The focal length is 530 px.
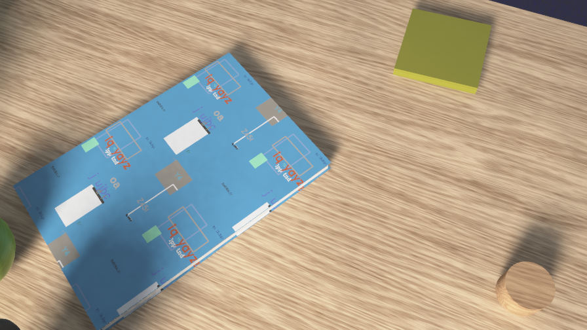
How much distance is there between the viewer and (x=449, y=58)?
478 millimetres

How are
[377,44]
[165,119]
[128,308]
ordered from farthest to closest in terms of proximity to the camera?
[377,44]
[165,119]
[128,308]

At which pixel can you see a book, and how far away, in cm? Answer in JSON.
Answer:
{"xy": [168, 188], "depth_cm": 42.8}

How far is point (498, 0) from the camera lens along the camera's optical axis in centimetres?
157.2

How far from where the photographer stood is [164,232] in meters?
0.411

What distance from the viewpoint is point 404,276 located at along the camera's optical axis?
399mm

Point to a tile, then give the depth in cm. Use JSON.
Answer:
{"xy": [443, 50], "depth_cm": 48.3}

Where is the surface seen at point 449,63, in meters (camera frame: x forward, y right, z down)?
(0.476, 0.139, -0.090)

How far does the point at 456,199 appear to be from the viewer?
426mm

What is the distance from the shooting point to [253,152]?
0.440 m

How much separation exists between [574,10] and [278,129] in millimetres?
1432

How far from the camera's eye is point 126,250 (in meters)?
0.406

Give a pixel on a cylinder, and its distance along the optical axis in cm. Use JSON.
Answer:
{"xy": [525, 289], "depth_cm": 36.9}

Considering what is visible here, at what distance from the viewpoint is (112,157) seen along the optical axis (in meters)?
0.443

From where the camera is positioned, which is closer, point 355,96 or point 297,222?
point 297,222

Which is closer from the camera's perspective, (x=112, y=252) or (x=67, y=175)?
(x=112, y=252)

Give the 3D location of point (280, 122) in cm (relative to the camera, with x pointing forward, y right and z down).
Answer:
(45.2, -1.1, -3.6)

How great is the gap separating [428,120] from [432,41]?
3.16 inches

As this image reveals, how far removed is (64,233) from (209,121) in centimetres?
14.5

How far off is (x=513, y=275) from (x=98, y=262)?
0.302 metres
